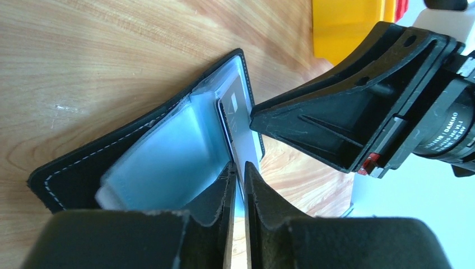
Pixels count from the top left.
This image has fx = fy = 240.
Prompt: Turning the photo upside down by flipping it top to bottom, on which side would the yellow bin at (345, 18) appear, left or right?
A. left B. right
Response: B. right

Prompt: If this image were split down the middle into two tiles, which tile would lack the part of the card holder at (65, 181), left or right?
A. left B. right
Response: B. right

